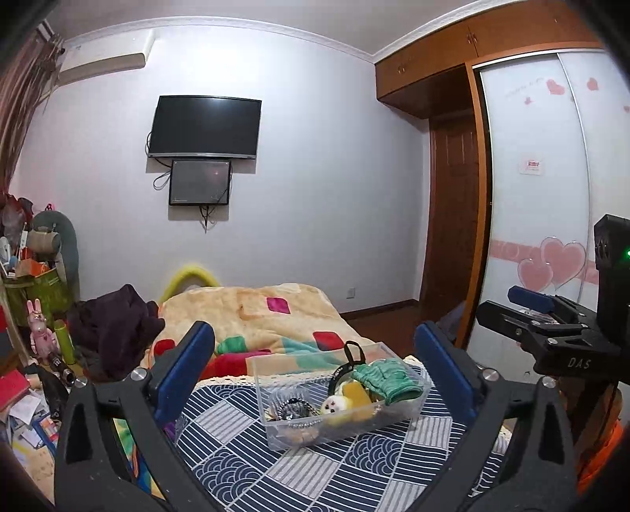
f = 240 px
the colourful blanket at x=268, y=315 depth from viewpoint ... 810 mm
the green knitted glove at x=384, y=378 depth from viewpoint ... 316 mm
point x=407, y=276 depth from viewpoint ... 2384 mm
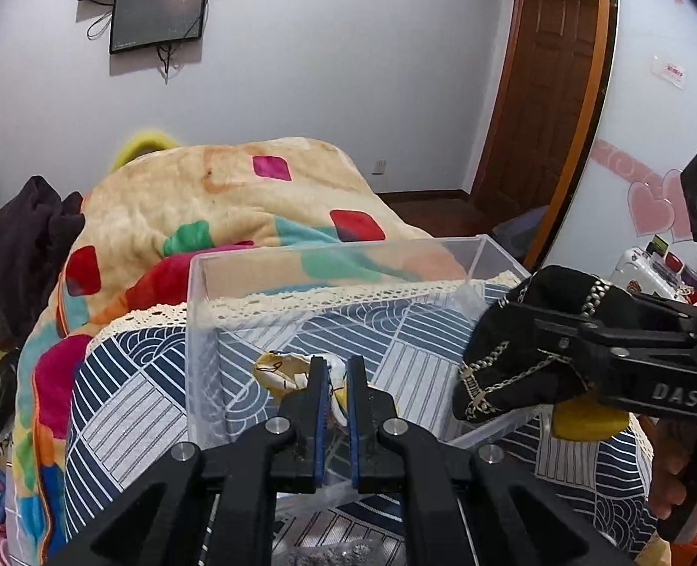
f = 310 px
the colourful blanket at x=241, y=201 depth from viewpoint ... 532 mm
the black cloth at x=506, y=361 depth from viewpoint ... 153 mm
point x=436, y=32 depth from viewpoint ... 1310 mm
